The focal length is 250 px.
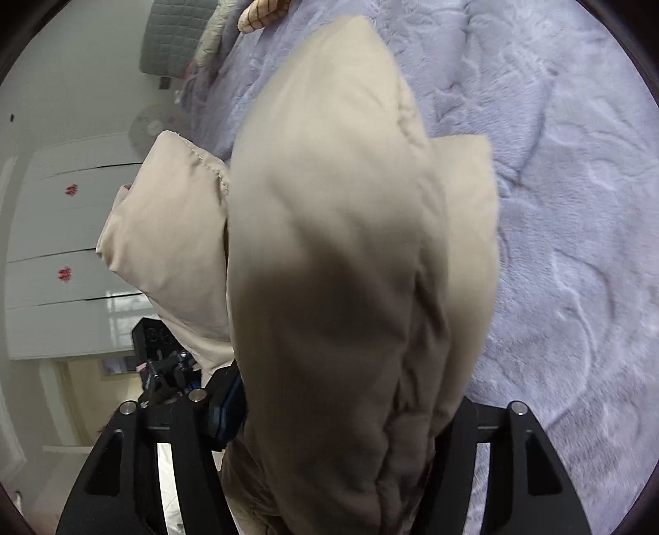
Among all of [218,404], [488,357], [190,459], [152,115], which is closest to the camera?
[190,459]

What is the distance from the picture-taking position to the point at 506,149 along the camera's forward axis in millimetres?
79

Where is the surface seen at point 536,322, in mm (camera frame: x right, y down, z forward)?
(89, 18, 77)

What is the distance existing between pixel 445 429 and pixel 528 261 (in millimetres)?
74

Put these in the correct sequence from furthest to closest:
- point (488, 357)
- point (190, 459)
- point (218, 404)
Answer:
point (488, 357) > point (218, 404) > point (190, 459)

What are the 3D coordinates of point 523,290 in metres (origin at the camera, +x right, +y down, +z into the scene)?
(0.084, 0.004, 0.082)

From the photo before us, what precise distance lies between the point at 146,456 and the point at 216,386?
37 mm

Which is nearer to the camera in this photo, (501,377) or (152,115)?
(501,377)

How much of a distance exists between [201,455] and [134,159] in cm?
234.1

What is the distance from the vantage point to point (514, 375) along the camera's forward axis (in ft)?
0.276

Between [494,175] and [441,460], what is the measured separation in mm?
106

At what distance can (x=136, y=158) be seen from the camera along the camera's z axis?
1.492 metres

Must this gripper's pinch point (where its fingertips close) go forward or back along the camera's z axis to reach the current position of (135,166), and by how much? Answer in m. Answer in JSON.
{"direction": "forward", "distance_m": 1.388}

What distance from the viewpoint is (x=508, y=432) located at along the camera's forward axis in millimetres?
49

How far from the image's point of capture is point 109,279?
54.88 inches

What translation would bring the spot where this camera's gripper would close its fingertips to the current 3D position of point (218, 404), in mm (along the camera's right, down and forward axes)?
(-34, 3, -60)

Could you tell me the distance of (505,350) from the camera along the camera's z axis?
0.089 m

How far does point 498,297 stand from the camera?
0.301 feet

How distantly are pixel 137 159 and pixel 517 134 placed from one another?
2355mm

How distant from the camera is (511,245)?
0.085m

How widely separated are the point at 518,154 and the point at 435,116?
0.049m

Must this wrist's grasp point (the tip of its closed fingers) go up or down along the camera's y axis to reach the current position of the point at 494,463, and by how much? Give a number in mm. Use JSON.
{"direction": "down", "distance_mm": 21}

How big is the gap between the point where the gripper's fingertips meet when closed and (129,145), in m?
2.313

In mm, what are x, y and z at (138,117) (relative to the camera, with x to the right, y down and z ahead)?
(-1454, -1283, 1282)

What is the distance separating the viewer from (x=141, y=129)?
1369mm

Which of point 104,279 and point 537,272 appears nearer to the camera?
point 537,272

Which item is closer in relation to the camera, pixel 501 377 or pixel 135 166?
pixel 501 377
